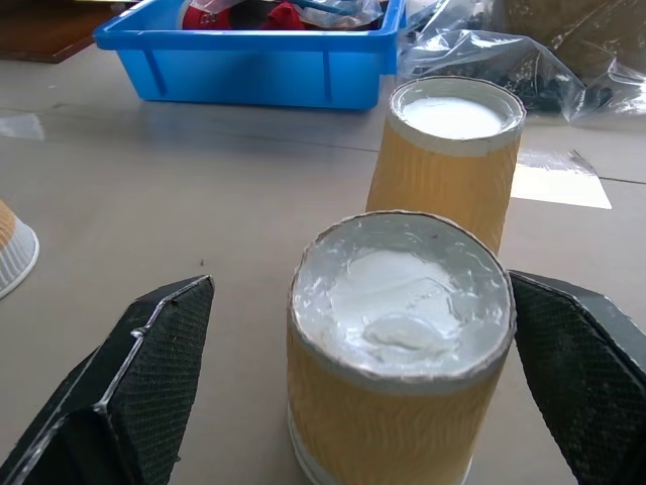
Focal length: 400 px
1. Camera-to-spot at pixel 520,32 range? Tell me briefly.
Approximately 12.6 inches.
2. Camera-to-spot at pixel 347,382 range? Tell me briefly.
Approximately 3.2 inches.
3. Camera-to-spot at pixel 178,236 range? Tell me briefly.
Approximately 9.2 inches.
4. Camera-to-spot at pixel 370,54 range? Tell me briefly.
Approximately 11.4 inches.
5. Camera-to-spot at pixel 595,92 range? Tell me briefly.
Approximately 11.8 inches.
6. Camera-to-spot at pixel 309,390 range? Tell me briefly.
Approximately 4.0 inches.
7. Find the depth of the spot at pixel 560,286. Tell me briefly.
3.2 inches from the camera.
